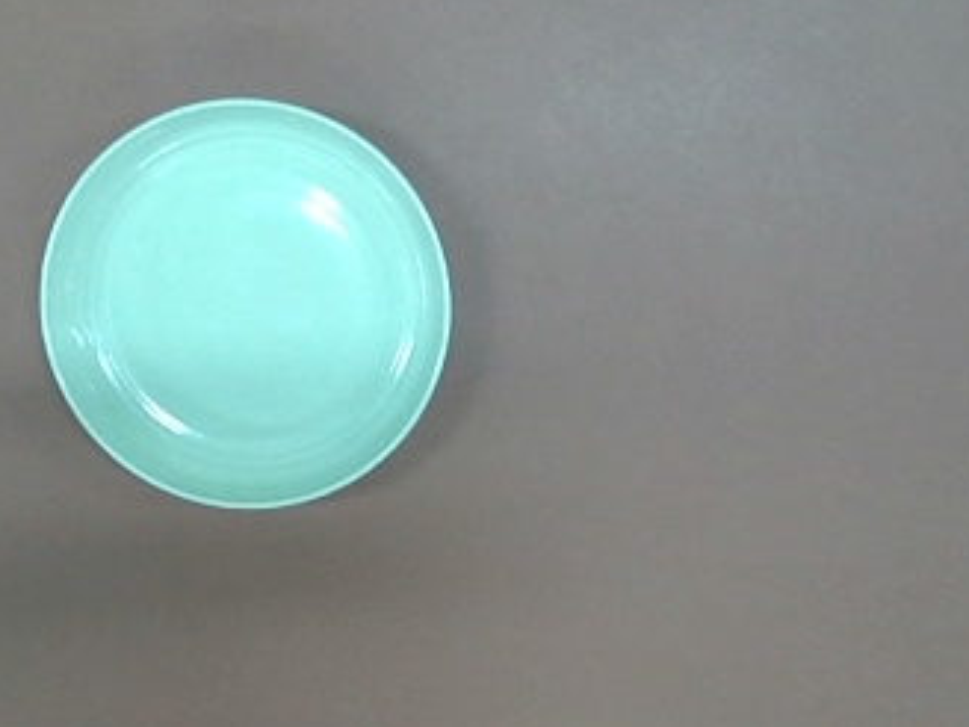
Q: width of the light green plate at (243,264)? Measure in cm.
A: 19.6 centimetres
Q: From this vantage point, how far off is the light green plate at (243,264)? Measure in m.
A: It's about 0.570 metres away.
